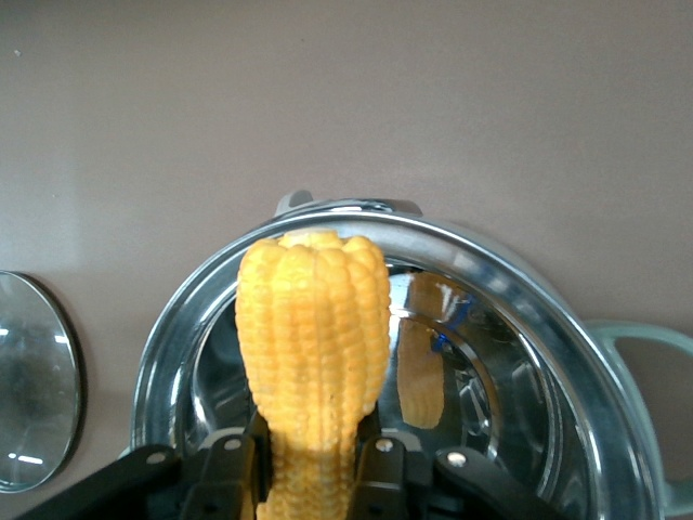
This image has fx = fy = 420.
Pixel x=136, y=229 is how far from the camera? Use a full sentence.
Seen from the camera, pixel x=136, y=229 lies at a depth of 39.0 cm.
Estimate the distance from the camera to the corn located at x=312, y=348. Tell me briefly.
The depth at the corn located at x=312, y=348 is 11.7 cm.
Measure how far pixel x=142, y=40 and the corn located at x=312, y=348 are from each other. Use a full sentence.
The direct distance between pixel x=142, y=40 and the corn located at x=312, y=348 works out to 39.8 cm.
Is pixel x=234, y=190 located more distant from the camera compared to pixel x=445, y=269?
Yes
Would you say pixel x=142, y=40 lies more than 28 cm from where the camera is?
Yes
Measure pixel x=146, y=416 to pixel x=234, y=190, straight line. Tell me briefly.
distance from pixel x=146, y=416 to pixel x=234, y=190 is roughly 19.7 cm
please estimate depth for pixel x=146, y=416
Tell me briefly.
The distance from the camera to pixel x=146, y=416 is 21.5 cm.
